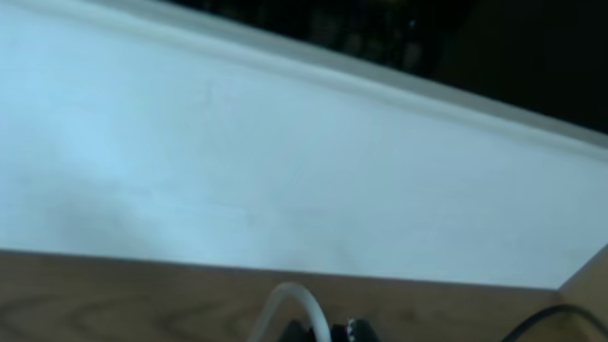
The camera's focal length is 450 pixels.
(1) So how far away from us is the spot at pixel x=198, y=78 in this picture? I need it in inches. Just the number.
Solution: 20.0
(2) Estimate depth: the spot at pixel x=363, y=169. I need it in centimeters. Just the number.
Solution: 64.3
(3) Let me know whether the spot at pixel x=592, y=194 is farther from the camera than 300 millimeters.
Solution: Yes.
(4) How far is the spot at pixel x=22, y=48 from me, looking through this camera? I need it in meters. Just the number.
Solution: 0.459
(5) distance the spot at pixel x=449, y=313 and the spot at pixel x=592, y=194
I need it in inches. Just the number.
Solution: 13.7
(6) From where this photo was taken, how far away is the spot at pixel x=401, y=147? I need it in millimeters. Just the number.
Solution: 630
